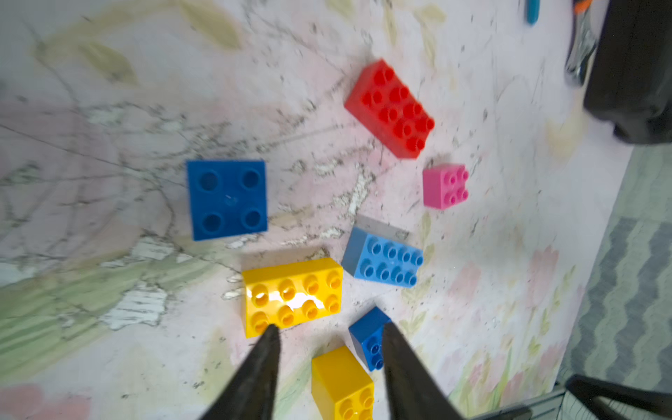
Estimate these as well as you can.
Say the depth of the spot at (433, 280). 9.6in
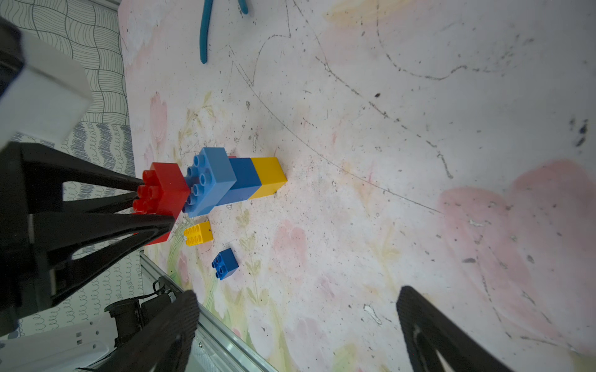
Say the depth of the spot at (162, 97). 18.0in
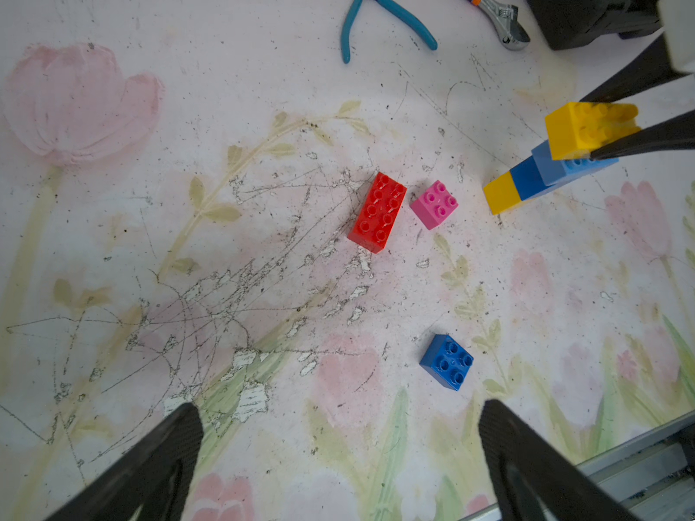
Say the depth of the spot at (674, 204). 16.1in
